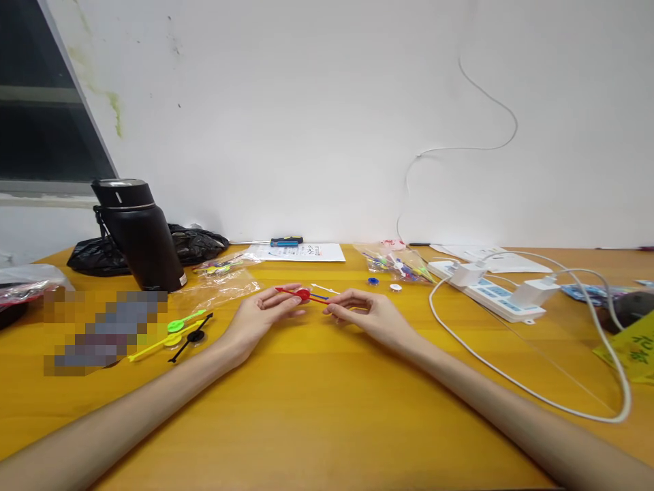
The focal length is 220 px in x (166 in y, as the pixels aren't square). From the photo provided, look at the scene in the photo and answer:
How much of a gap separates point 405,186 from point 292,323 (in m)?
0.54

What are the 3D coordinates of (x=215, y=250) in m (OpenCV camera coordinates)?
(-0.294, 0.017, 0.533)

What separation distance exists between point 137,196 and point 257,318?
308 mm

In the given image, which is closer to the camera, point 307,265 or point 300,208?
point 307,265

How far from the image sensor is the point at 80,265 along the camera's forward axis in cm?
41.8

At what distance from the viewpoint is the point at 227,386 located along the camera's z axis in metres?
0.25

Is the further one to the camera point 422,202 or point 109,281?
point 422,202

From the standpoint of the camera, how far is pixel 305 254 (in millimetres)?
609

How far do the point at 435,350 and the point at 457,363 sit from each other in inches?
0.95

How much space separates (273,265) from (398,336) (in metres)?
0.36

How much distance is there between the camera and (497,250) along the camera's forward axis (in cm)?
75.4

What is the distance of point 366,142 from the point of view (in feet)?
1.81

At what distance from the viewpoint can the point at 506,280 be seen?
550 millimetres

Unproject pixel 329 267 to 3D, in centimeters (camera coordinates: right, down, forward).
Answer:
(0.3, 7.6, 57.1)

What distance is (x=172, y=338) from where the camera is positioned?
0.945 feet

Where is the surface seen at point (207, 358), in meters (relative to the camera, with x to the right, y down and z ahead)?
(-0.134, 0.168, 0.228)

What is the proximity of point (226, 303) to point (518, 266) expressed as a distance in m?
0.76

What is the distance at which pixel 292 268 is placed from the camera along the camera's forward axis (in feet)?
1.79

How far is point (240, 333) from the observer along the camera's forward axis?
26.1cm

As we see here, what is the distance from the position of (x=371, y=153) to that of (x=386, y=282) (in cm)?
43.4
